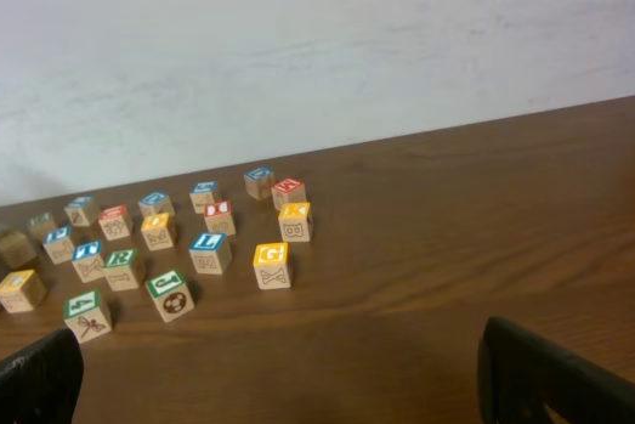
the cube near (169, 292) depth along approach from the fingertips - 211 mm
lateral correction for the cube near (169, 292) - left
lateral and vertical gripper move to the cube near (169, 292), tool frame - left by 90 mm / down by 130 mm
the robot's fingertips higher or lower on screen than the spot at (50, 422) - higher
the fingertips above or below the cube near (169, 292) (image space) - below
